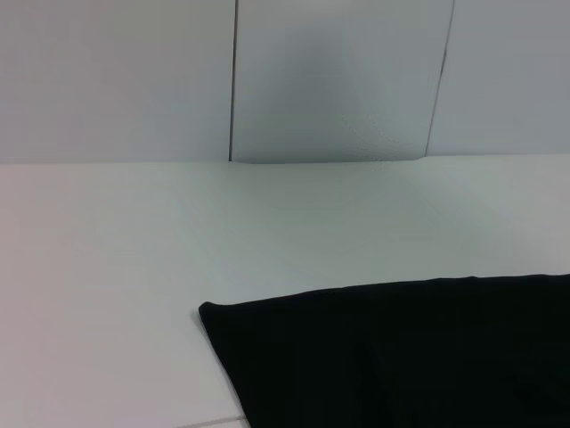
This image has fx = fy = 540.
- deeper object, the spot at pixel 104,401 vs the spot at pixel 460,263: the spot at pixel 460,263
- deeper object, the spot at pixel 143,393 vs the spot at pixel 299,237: the spot at pixel 299,237
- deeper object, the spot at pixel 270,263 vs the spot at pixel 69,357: the spot at pixel 270,263
